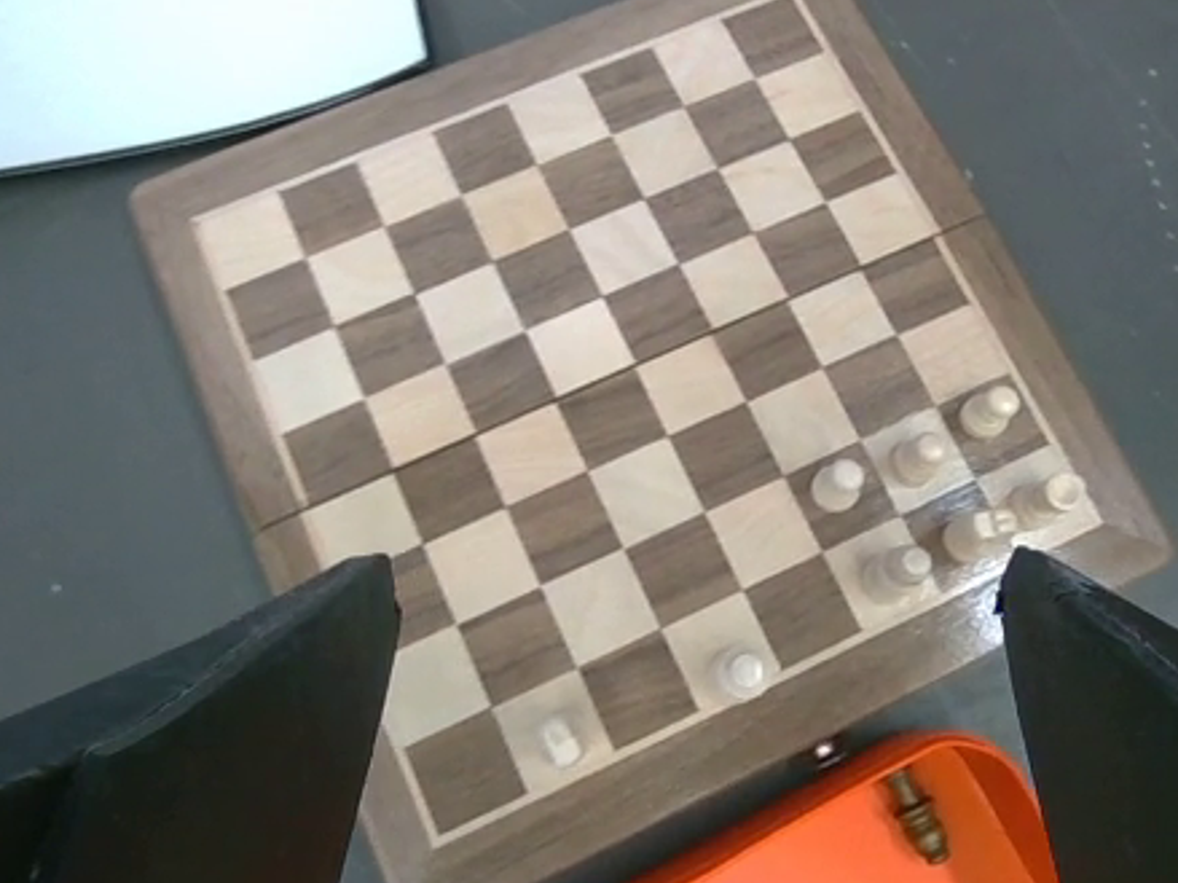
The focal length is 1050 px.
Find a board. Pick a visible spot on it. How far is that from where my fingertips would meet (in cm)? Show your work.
Where the fingertips would meet: pixel (694, 582), depth: about 14.9 cm
Board: pixel (540, 318), depth: about 37.9 cm
Forward = object depth - fingertip depth = 37.9 - 14.9 = 23.0 cm
Right of the fingertips: about -5.4 cm
Down from the fingertips: about -6.6 cm
Distance = sqrt(forward^2 + right^2 + down^2) = sqrt(23.0^2 + (-5.4)^2 + (-6.6)^2) = 24.5 cm
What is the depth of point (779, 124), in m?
0.404
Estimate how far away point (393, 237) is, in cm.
38.5
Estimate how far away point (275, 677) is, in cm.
10.9
